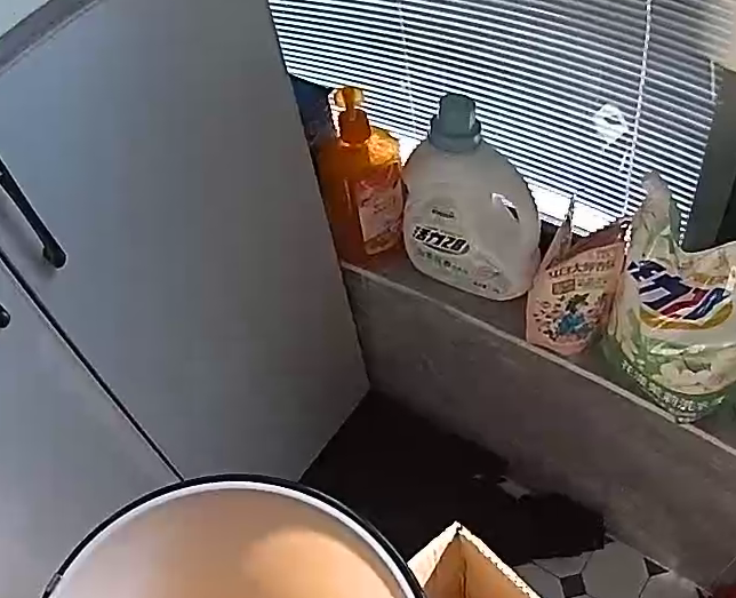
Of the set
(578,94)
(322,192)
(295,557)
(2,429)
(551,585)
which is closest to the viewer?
(295,557)

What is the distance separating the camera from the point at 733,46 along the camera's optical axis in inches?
20.91

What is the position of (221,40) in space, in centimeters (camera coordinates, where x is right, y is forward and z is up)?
(-12.4, 58.3, 23.3)

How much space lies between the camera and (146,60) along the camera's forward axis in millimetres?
527

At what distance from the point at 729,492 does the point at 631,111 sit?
44.8 cm

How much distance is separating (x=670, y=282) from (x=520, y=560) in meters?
0.538

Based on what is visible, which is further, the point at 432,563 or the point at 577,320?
the point at 577,320

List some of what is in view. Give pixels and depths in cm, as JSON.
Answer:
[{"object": "bin", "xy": [66, 597], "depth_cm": 36.1}, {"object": "cardboard box", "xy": [478, 563], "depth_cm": 60.4}, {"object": "white jug", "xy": [466, 220], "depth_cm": 77.1}, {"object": "refill pouch", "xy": [684, 311], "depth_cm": 62.6}, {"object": "orange bottle", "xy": [358, 185], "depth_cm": 81.1}]

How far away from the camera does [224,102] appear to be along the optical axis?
0.618 meters

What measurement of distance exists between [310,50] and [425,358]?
1.448 ft

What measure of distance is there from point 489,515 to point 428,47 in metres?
0.677

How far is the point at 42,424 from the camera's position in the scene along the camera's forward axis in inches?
22.30

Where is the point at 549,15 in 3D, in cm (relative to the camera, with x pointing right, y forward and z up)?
(17.4, 63.5, 28.4)

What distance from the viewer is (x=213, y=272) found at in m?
0.697

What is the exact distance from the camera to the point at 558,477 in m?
0.987

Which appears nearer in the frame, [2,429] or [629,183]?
[2,429]

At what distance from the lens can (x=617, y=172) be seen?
2.357 ft

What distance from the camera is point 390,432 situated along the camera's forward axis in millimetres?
1104
